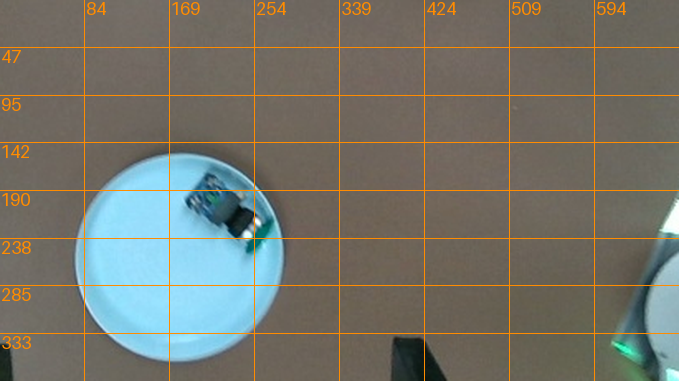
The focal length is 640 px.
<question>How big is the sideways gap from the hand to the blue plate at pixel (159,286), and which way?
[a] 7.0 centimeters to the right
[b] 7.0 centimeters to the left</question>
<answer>b</answer>
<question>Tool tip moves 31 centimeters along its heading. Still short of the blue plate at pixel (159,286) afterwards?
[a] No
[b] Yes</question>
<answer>b</answer>
